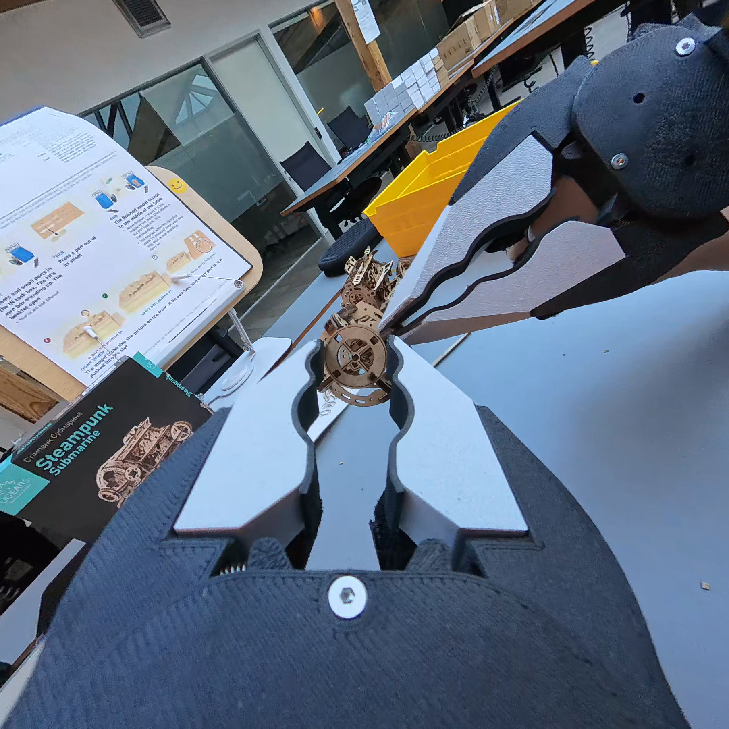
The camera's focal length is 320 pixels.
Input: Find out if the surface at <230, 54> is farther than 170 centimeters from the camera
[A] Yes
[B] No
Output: [A] Yes
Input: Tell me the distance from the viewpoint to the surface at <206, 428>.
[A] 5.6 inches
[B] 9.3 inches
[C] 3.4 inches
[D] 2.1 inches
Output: [C] 3.4 inches
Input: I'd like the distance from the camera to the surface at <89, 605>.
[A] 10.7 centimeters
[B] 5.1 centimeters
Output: [B] 5.1 centimeters
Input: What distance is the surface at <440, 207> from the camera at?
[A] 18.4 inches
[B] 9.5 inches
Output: [A] 18.4 inches
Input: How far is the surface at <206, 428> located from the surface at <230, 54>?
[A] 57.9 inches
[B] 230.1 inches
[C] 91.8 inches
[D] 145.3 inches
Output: [B] 230.1 inches
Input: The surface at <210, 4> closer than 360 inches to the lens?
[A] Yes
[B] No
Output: [A] Yes
